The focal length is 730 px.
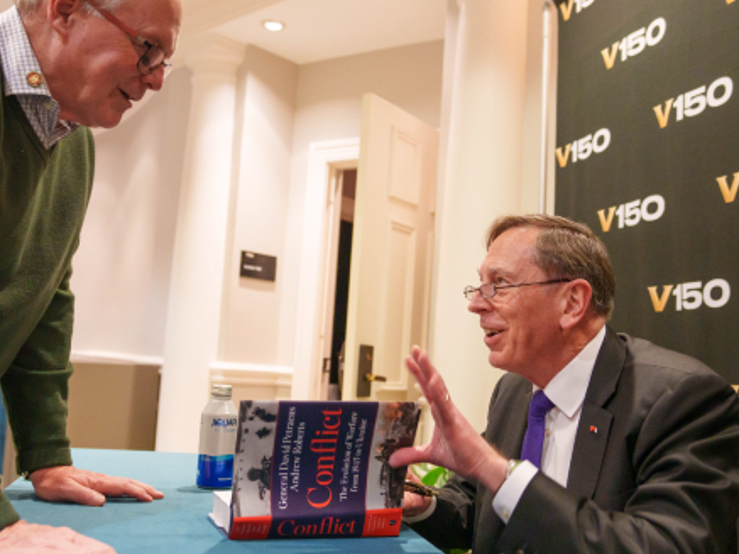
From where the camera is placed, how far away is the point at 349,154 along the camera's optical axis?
5.13 meters

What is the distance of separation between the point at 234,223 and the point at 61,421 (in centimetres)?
378

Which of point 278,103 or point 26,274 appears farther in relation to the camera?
point 278,103

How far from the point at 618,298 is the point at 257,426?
1.72 meters

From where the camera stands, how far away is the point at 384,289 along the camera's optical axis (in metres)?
4.38

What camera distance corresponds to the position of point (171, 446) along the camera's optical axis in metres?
4.91

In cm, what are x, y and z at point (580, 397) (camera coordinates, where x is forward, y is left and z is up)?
(136, -39, -23)

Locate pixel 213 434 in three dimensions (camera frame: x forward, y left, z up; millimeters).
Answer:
(1433, 306, -312)

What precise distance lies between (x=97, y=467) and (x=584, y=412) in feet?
3.27

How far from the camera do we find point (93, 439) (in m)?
5.00

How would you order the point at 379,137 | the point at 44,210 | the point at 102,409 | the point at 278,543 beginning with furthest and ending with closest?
the point at 102,409, the point at 379,137, the point at 44,210, the point at 278,543

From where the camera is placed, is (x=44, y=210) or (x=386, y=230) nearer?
(x=44, y=210)

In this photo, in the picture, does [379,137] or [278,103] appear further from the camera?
[278,103]

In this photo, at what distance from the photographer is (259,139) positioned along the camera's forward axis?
528 centimetres

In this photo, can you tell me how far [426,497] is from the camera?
1.36m

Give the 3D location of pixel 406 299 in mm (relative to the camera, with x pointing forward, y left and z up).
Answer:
(4635, -234, -147)

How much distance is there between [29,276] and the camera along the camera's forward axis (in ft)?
4.01

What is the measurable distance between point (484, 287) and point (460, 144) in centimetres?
207

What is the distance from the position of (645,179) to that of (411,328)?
8.34 ft

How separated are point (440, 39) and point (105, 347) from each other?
3.69 m

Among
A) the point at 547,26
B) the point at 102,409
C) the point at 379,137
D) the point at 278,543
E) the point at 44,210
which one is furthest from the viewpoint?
the point at 102,409

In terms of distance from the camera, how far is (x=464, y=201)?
3436 millimetres

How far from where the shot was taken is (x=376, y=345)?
4.39 m
